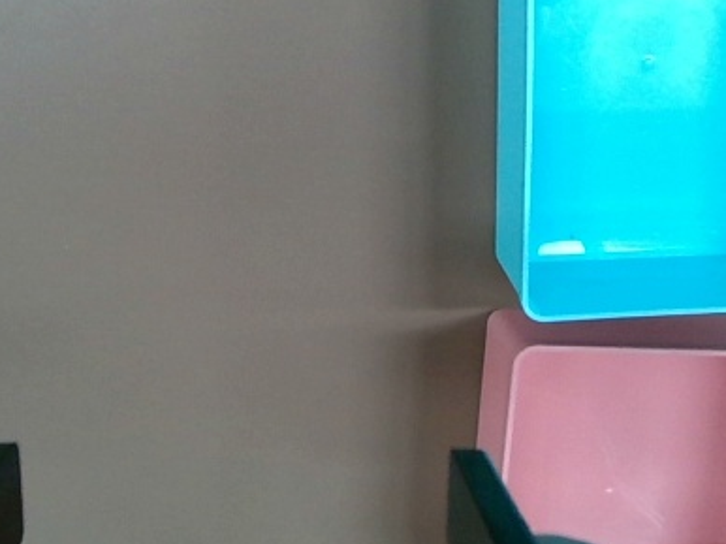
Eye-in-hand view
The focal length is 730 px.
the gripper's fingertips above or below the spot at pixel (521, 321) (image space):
below
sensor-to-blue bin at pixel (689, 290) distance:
0.502m
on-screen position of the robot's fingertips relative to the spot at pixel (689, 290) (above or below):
below
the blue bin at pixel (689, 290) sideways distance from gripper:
0.292m to the right
